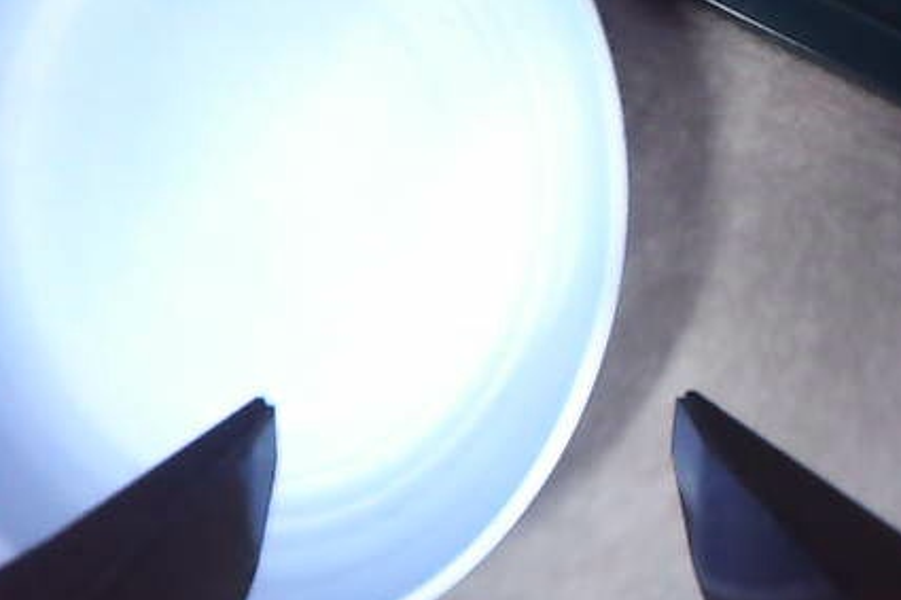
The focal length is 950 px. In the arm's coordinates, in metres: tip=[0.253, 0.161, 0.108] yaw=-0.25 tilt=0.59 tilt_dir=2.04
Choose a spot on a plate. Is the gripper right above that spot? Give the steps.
Plate: pixel (246, 104)
Where the gripper would land: (596, 379)
Gap right in the image ≈ -0.092 m
Gap up in the image ≈ 0.057 m
Image right, in the arm's axes = (cos(yaw), sin(yaw)) = (cos(-0.25), sin(-0.25)) = (0.969, -0.247)
Image up, in the arm's axes = (-sin(yaw), cos(yaw)) = (0.247, 0.969)
Move = gap right × image right + gap up × image up = -0.092 × (0.969, -0.247) + 0.057 × (0.247, 0.969) = (-0.075, 0.078) m
New position = tip + move = (0.253, 0.161) + (-0.075, 0.078) = (0.178, 0.239) m
Distance to move = √((-0.075)² + 0.078²) = 0.108 m
Lined up (within 0.02 m)? 0.108 ≥ 0.02, so no
